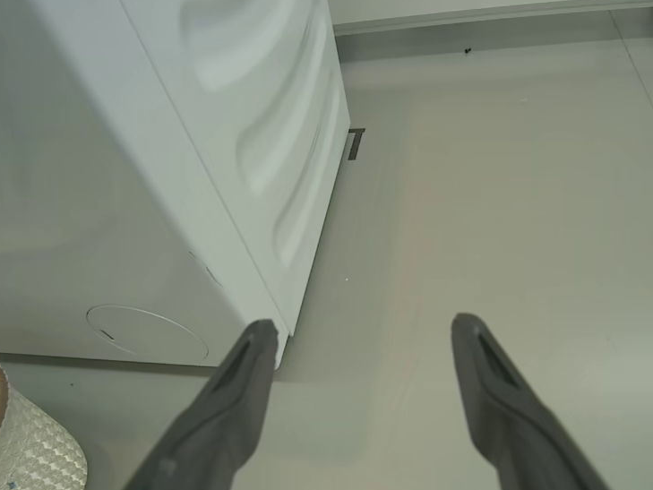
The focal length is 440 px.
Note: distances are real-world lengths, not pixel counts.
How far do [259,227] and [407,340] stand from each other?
0.603 feet

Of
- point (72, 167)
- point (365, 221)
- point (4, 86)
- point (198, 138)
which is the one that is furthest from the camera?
point (365, 221)

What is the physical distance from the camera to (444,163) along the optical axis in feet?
1.927

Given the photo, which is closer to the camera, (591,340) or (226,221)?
(226,221)

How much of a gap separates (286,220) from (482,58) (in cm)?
51.3

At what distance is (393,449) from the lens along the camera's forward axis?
1.188 feet

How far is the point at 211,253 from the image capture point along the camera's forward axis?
306mm

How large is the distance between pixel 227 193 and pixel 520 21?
702mm

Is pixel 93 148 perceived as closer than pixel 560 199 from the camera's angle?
Yes

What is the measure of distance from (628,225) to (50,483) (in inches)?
24.01

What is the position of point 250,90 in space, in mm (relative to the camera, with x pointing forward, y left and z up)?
(361, 60, 124)

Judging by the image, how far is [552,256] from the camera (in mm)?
449

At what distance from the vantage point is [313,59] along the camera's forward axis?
0.515 meters

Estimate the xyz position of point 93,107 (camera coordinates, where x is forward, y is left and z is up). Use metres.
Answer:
(0.215, 0.109, 0.065)

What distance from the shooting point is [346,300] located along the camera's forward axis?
48.3 centimetres

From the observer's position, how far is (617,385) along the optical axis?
352 mm

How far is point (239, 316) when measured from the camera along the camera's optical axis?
13.63 inches
